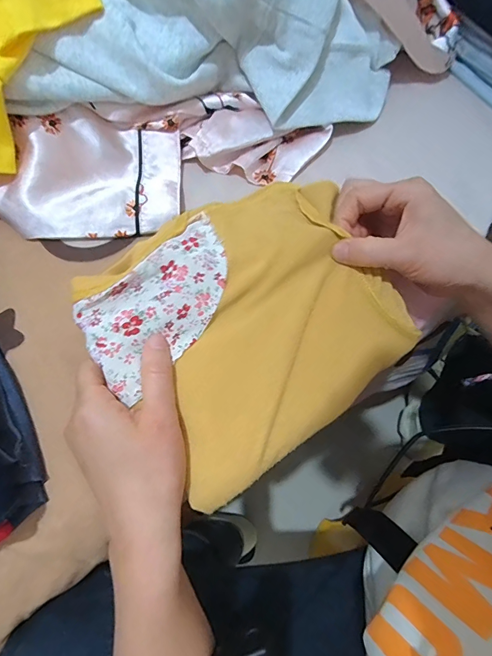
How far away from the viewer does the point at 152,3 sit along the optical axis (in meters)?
0.303

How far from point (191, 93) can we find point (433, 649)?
445 millimetres

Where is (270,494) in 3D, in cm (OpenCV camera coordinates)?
(4.8, 32.6, 72.5)

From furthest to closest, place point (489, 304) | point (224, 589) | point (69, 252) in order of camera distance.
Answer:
point (224, 589)
point (69, 252)
point (489, 304)

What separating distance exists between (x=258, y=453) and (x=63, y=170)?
0.285 m

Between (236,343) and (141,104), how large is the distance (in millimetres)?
234

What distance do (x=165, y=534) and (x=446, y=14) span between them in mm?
535

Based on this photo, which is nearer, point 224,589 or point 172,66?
point 172,66

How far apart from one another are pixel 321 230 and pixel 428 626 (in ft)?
0.891

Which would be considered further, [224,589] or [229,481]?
[224,589]

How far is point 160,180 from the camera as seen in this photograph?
339 millimetres

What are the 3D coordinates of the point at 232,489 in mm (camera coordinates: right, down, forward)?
(-10, 114, 259)

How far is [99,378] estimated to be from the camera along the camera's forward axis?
0.819 ft

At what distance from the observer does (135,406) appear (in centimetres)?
24.8

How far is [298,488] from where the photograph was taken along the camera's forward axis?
28.83 inches

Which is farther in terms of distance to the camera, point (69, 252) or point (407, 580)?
point (69, 252)

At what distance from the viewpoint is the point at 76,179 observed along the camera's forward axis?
32.5cm

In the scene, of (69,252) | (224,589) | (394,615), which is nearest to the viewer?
(394,615)

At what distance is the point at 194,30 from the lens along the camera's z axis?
306mm

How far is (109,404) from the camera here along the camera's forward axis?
0.768 feet

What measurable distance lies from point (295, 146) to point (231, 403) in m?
0.245

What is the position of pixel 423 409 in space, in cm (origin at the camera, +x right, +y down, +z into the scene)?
(31.7, 14.7, 67.3)

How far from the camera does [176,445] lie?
238 millimetres
